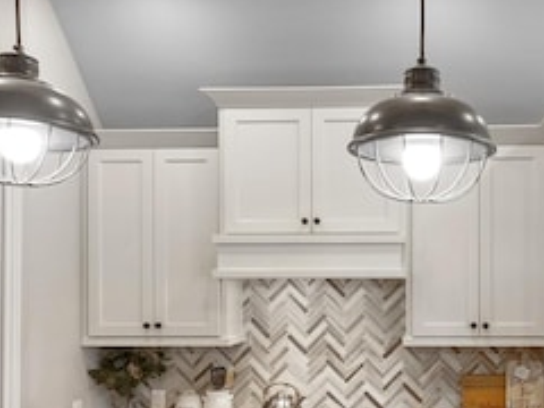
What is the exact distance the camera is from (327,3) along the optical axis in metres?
2.91

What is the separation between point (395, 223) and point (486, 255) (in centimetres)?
44

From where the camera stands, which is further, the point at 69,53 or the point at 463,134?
the point at 69,53

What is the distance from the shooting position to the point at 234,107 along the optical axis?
316 cm

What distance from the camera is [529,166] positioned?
286cm

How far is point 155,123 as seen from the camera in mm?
3556

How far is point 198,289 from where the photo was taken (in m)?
3.23

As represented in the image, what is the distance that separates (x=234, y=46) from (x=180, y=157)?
0.58 m

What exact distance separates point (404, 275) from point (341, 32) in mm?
1114

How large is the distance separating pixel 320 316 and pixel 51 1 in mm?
1814

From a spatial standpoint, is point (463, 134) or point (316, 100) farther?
point (316, 100)

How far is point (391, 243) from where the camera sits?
9.61 ft

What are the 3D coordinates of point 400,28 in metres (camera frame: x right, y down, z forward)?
(0.58, -0.76, 2.93)

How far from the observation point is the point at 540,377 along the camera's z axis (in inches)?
114

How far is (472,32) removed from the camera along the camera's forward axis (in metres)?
2.86

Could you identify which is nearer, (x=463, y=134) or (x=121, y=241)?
(x=463, y=134)

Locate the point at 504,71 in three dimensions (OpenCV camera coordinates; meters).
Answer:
(1.09, -0.62, 2.98)

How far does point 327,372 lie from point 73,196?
57.2 inches

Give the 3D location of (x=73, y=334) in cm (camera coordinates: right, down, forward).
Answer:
(-88, 62, 324)

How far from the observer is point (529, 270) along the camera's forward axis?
9.16 ft

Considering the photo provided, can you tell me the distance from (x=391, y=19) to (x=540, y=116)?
89 centimetres
